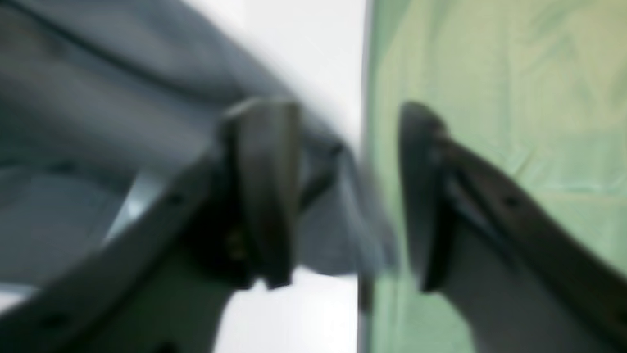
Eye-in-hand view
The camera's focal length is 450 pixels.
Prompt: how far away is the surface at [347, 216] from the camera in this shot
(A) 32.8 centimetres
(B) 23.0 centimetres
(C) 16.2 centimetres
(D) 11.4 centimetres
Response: A

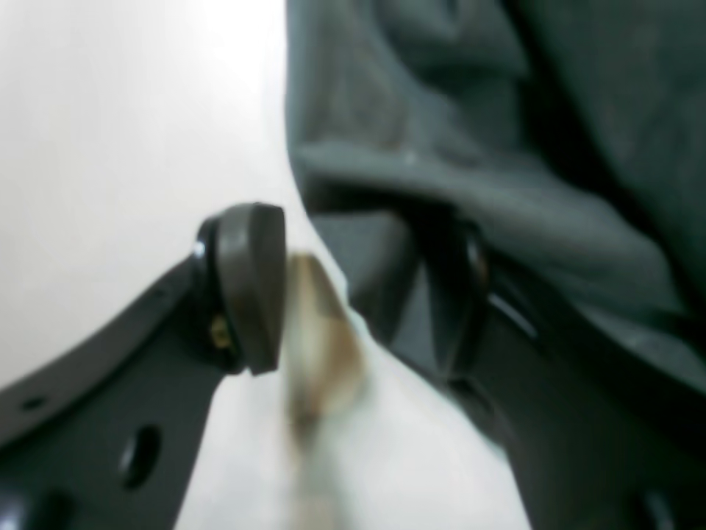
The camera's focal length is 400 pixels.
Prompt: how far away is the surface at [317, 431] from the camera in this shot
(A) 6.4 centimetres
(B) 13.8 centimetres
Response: B

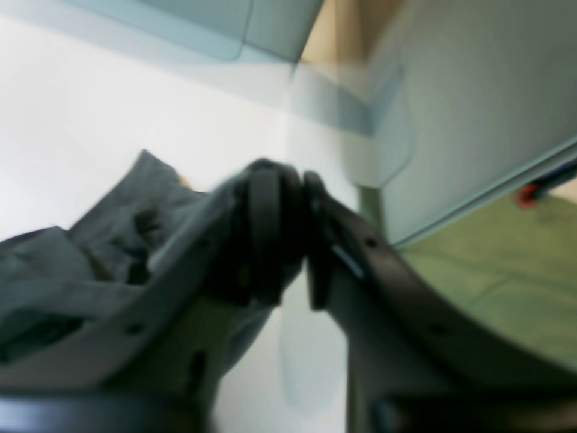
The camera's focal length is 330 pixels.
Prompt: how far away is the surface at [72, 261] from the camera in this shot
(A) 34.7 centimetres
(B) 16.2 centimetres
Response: A

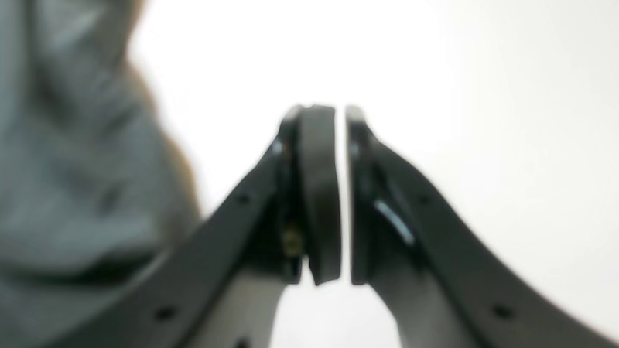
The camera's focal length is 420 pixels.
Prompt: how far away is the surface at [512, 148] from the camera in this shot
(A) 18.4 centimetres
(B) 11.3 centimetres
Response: A

